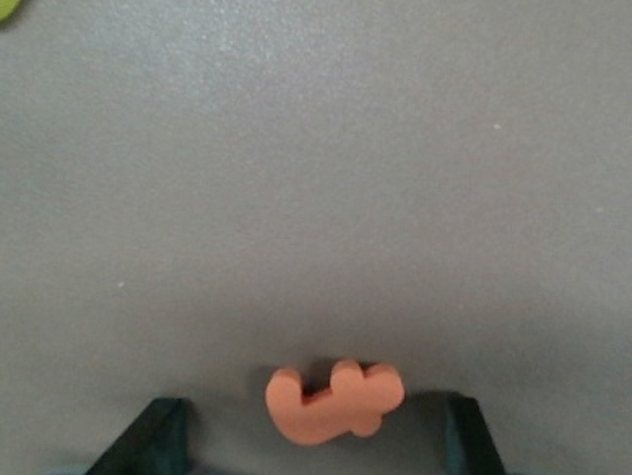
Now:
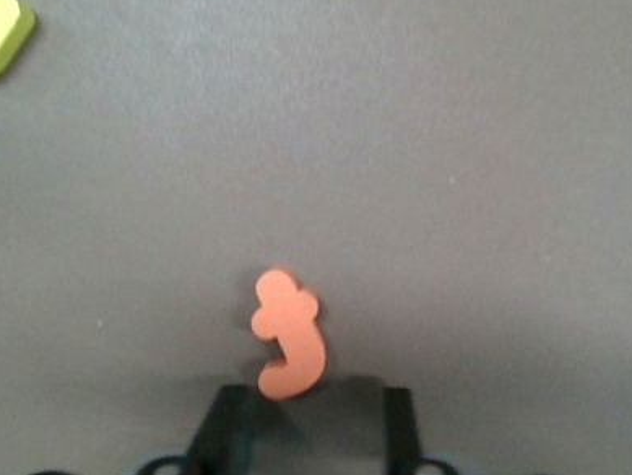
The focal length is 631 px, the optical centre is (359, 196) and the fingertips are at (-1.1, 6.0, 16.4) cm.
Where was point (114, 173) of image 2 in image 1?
[133, 123]
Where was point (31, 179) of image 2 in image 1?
[44, 131]
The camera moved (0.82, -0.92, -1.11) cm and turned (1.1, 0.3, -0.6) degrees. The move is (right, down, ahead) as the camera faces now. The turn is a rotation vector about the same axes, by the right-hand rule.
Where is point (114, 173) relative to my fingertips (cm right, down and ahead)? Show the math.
Same point in image 1: (133, 123)
Lens distortion: small
Corrected for the turn = (133, 123) rotated by (-1.1, -0.3, 0.6) degrees = (130, 133)
Disparity in y = 133 - 173 = -40 px
Pixels from centre = 133 - 196 = -63 px
Depth = (focal length * move down - pixels from centre * move ahead) / disparity = (631 * (-0.92) - (-63) * (-1.11)) / (-40) = (-580.52 - 69.93) / (-40) = -650.45 / (-40) = 16.3 cm
Right of the camera = (x - centre x) * depth / focal length = (114 - 359) * 16.3 / 631 = -6.3 cm
Down from the camera = (y - centre y) * depth / focal length = (173 - 196) * 16.3 / 631 = -0.6 cm
From the fingertips = (right, down, depth) - fingertips = (-6.3, -0.6, 16.3) - (-1.1, 6.0, 16.4) = (-5.2, -6.6, -0.1) cm
Between the fingers? no
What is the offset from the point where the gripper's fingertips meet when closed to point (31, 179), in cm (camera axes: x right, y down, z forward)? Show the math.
Same point in image 1: (44, 131)
Lens distortion: small
Corrected for the turn = (44, 131) rotated by (-1.1, -0.3, 0.6) degrees = (41, 140)
Disparity in y = 140 - 179 = -39 px
Pixels from centre = 140 - 196 = -56 px
Depth = (focal length * move down - pixels from centre * move ahead) / disparity = (631 * (-0.92) - (-56) * (-1.11)) / (-39) = (-580.52 - 62.16) / (-39) = -642.68 / (-39) = 16.5 cm
Right of the camera = (x - centre x) * depth / focal length = (31 - 359) * 16.5 / 631 = -8.6 cm
Down from the camera = (y - centre y) * depth / focal length = (179 - 196) * 16.5 / 631 = -0.4 cm
From the fingertips = (right, down, depth) - fingertips = (-8.6, -0.4, 16.5) - (-1.1, 6.0, 16.4) = (-7.5, -6.4, 0.1) cm
Between the fingers? no
